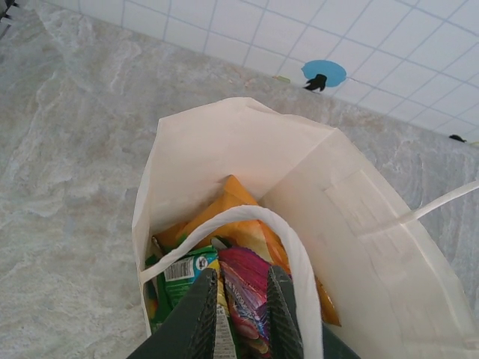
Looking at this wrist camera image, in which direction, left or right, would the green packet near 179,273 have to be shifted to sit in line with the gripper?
right
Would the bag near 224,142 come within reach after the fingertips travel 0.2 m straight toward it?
Yes
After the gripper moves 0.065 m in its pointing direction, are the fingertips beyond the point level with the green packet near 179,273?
No
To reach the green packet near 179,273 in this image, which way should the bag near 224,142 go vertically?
down
